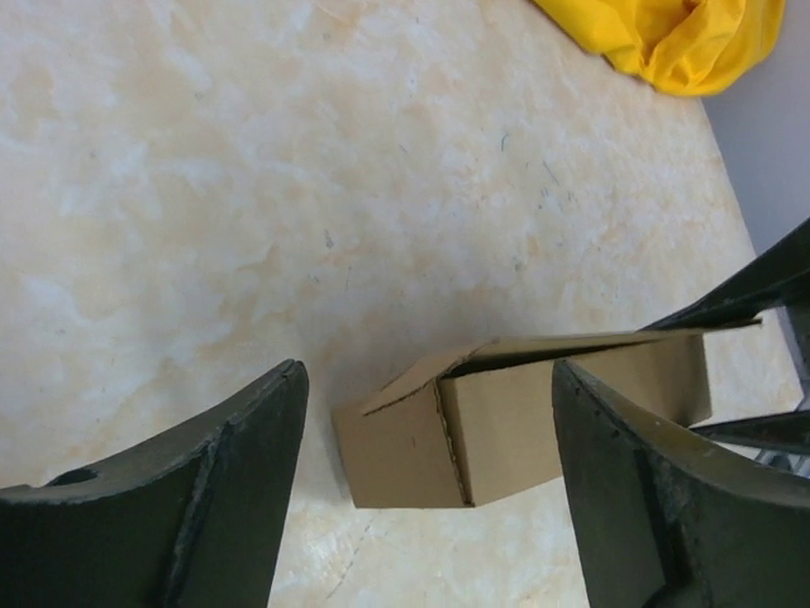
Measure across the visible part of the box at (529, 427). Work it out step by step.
Physical size ~ 6.0 cm
Opposite edges: (509, 338), (542, 482)
Apparent size = sqrt((542 - 509)**2 + (482 - 338)**2) = 148 px
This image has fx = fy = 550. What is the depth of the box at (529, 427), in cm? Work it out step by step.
Depth = focal length * physical size / apparent size = 550 * 6.0 / 148 = 22.3 cm
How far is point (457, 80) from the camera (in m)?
0.407
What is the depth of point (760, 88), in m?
0.716
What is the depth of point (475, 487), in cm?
20.3
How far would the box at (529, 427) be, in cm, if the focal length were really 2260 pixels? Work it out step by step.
Depth = focal length * physical size / apparent size = 2260 * 6.0 / 148 = 91.6 cm
